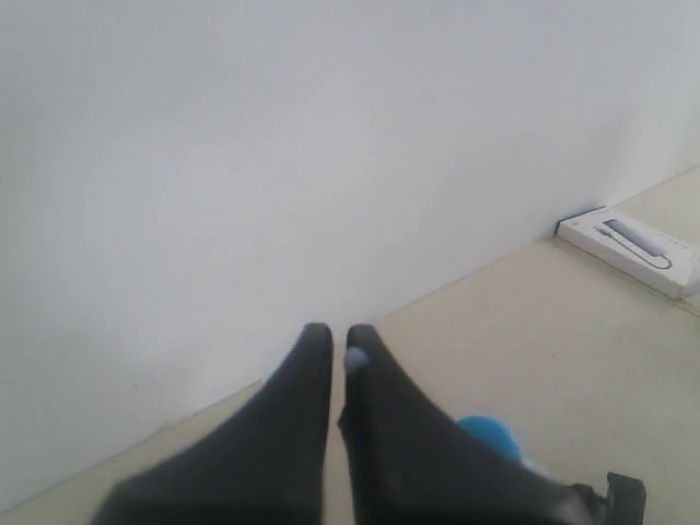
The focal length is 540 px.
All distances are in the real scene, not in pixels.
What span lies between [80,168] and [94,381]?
0.179 m

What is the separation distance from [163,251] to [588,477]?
39.9 cm

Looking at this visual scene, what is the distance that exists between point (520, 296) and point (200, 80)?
47.9cm

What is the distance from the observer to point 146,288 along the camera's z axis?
421mm

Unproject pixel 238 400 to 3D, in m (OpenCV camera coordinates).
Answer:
(-0.109, 0.163, 0.542)

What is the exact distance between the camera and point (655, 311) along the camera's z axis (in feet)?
2.107

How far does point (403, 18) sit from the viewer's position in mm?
434

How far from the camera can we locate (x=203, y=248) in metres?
0.438

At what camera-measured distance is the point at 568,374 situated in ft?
1.845

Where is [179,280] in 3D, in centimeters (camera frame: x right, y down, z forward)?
(-13.6, 3.4, 43.8)

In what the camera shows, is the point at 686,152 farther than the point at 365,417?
Yes

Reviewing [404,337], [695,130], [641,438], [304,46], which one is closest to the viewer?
[304,46]

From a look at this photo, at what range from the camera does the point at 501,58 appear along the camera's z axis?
1.732 feet

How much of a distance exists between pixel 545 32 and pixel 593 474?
0.415 meters

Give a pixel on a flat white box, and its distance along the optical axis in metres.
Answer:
(636, 248), 0.714 metres

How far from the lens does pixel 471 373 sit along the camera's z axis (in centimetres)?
57.1

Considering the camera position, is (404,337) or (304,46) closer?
(304,46)

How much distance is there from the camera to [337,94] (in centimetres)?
43.9
